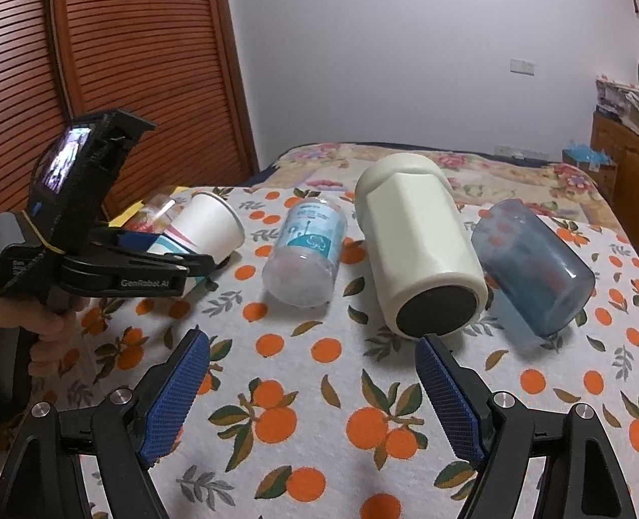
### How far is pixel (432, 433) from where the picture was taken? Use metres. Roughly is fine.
About 0.15 m.

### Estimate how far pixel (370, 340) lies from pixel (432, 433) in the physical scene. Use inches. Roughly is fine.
About 3 in.

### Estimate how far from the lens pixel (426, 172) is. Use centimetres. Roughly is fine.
About 23 cm.

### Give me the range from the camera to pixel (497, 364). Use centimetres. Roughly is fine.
About 18 cm.

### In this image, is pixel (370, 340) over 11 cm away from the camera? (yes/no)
Yes.

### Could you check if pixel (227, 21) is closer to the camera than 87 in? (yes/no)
Yes.

